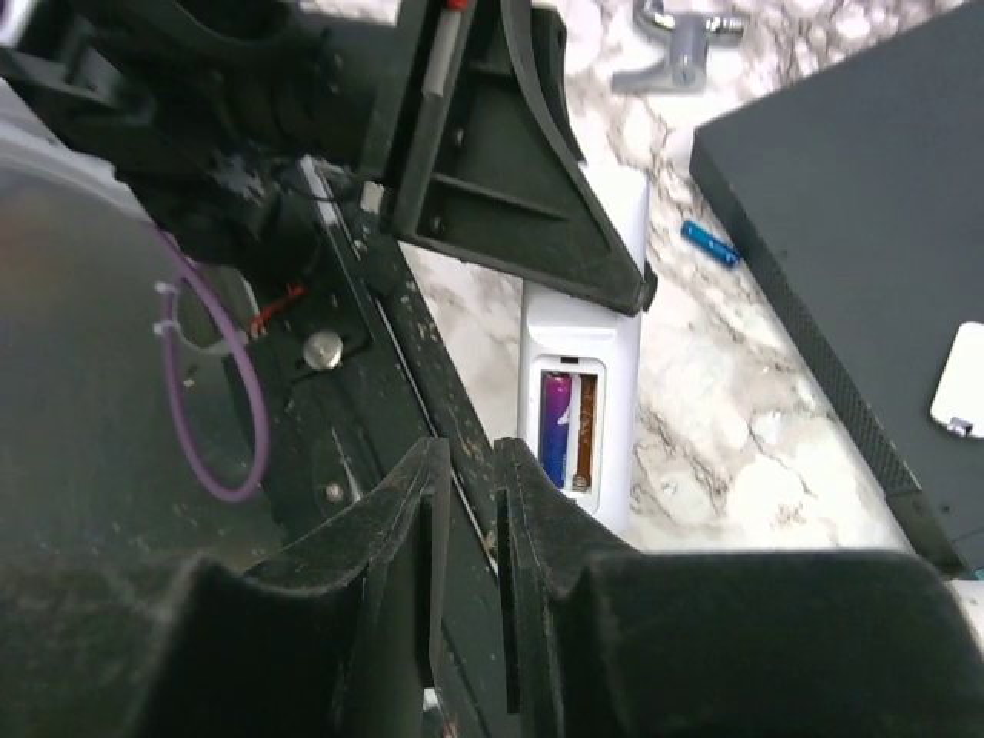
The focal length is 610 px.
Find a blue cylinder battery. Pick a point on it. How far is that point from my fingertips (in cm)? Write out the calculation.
Where the fingertips would meet: pixel (471, 452), depth ~ 14.9 cm
Blue cylinder battery: pixel (711, 240), depth ~ 39.1 cm
Ahead = object depth - fingertip depth = 39.1 - 14.9 = 24.2 cm
Right of the fingertips ~ 14.6 cm
Down from the fingertips ~ -10.5 cm
Total distance = sqrt(ahead**2 + right**2 + down**2) = sqrt(24.2**2 + 14.6**2 + (-10.5)**2) = 30.2 cm
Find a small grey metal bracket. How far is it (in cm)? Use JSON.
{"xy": [677, 43], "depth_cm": 42.1}
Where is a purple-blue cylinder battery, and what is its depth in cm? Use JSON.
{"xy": [552, 423], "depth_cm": 22.4}
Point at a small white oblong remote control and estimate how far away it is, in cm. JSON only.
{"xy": [608, 346], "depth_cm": 21.4}
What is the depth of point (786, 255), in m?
0.344
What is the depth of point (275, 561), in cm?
7.5
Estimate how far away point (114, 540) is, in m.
0.428
